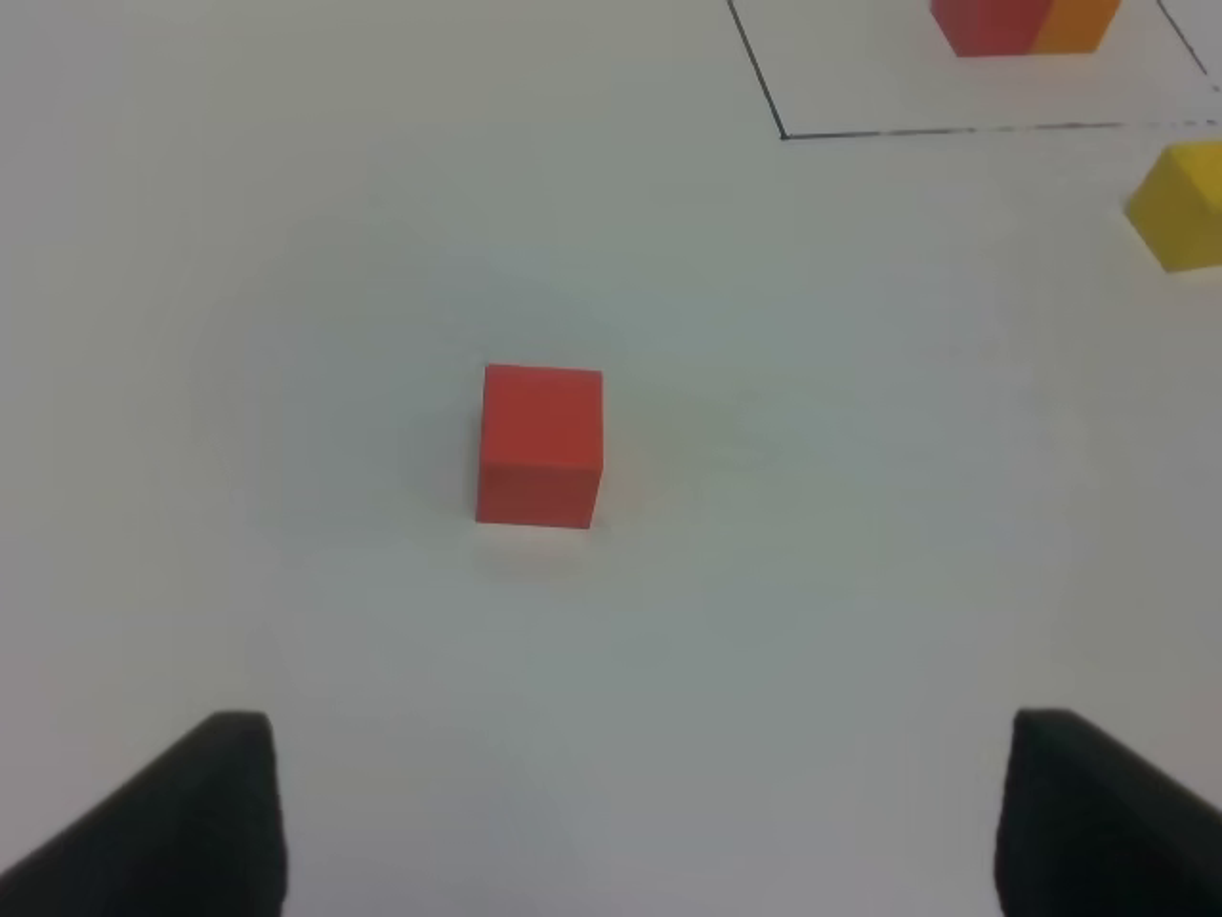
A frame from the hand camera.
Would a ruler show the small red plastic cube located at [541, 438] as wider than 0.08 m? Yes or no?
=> no
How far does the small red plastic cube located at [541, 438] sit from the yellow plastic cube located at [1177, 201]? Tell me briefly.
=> Best guess: 0.325 m.
